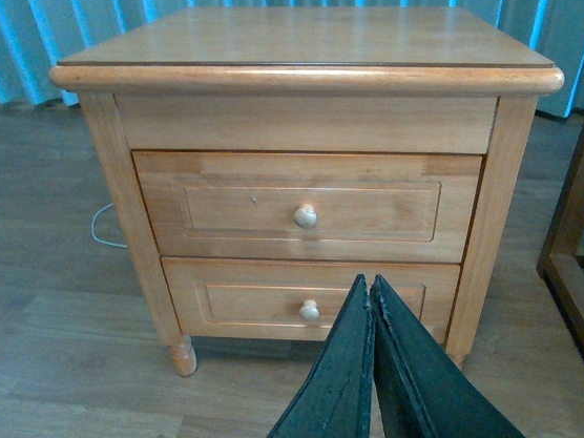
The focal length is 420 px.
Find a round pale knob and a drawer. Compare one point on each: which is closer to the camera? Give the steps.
Round pale knob: pixel (309, 312), depth ≈ 53.6 cm
Drawer: pixel (377, 207), depth ≈ 46.4 cm
Comparison: 46.4 < 53.6
Closer to the camera: drawer
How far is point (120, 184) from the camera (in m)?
0.461
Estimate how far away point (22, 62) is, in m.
1.649
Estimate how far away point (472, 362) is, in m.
0.668
